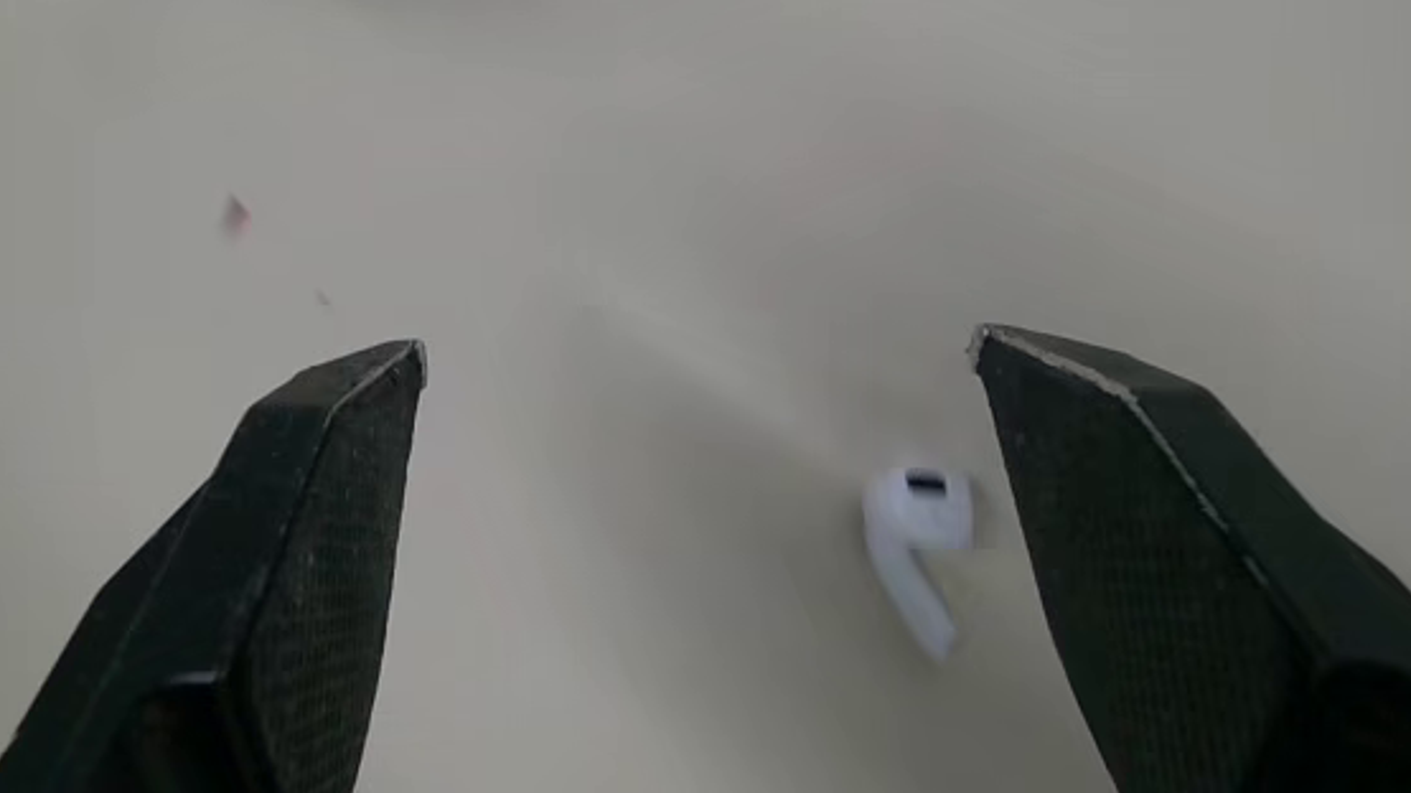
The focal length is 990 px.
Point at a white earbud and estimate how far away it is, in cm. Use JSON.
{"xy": [919, 507], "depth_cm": 14.9}
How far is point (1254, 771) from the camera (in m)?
0.061
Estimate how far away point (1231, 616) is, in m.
0.062
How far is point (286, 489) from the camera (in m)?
0.068
